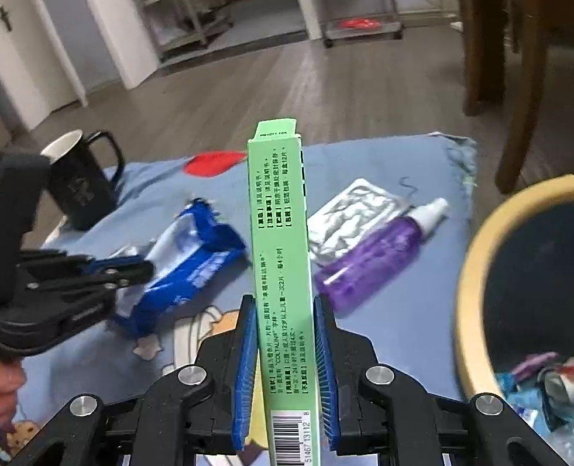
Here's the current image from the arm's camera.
Please tell me the depth of the green medicine box as seen from the camera. Answer in m. Answer: By my estimate, the green medicine box is 0.111 m from the camera.
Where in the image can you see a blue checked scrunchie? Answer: I can't find the blue checked scrunchie in this picture.
closer to camera: the surface at (123,263) or the surface at (202,37)? Answer: Checking the surface at (123,263) against the surface at (202,37), the one with less depth is the surface at (123,263).
